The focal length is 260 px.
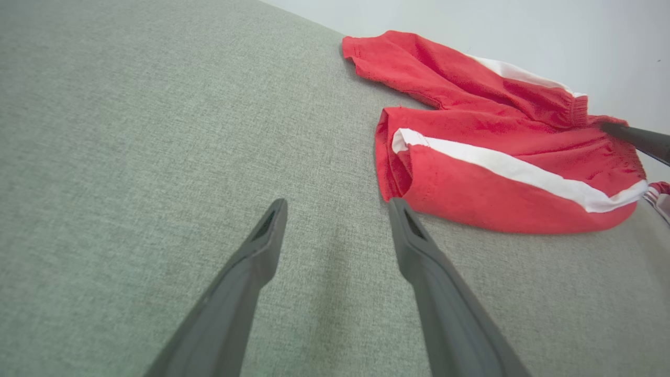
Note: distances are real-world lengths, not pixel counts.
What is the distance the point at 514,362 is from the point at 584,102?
33.1cm

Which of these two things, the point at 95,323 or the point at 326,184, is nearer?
the point at 95,323

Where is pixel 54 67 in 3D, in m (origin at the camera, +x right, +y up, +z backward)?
(-0.172, 0.071, -0.147)

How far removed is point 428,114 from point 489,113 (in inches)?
2.99

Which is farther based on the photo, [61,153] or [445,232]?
[445,232]

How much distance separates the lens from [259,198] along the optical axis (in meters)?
0.14

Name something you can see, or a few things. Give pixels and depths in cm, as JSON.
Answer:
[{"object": "garment", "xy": [497, 156], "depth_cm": 17.9}]

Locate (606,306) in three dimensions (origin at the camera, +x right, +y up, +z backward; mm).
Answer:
(202, -92, -175)

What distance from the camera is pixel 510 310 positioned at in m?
0.15

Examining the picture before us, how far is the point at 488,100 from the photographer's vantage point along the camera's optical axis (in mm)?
258

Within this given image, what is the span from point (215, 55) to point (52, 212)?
15.1cm

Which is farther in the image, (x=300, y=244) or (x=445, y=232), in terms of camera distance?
(x=445, y=232)

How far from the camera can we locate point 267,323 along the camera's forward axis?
0.11 metres

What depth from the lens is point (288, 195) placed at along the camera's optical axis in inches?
5.69

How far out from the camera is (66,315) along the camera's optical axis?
0.09 meters

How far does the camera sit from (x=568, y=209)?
7.69 inches

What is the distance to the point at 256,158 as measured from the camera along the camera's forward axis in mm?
151
